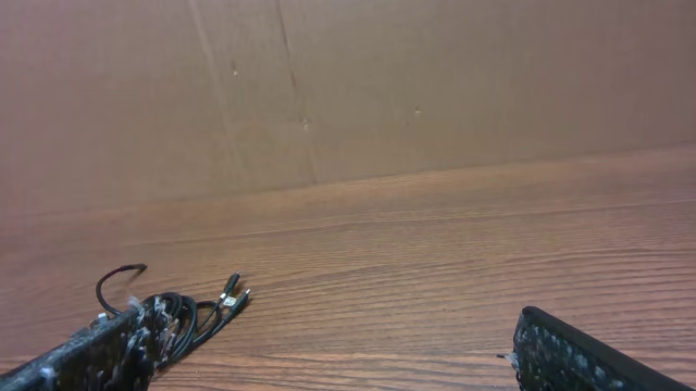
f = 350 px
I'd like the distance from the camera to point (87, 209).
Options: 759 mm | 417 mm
759 mm
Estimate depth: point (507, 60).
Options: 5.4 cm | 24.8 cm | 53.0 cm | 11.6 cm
53.0 cm
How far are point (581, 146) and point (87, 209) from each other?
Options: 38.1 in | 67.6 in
38.1 in
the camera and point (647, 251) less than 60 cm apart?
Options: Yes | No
Yes
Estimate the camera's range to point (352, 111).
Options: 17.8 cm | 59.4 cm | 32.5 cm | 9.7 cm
59.4 cm
